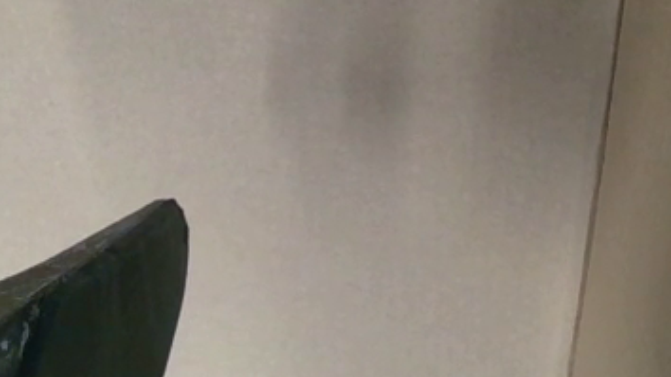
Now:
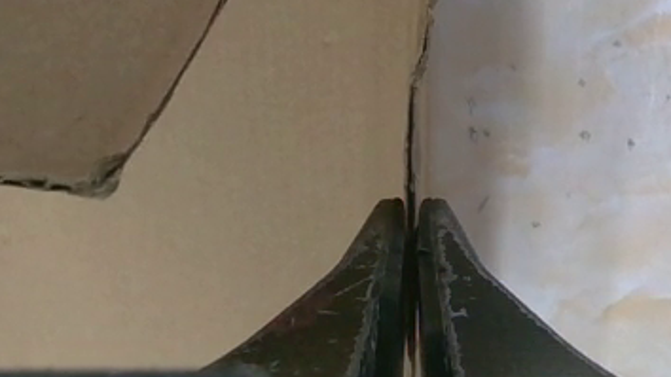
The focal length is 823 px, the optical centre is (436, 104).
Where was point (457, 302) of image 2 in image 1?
on the gripper
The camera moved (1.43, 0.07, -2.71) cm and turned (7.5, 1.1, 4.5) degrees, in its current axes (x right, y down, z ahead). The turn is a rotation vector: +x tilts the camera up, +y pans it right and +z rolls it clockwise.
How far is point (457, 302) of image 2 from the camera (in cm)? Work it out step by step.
Match in image 1: it moves with the camera, so can't triangulate
Depth by eye ≈ 9.5 cm
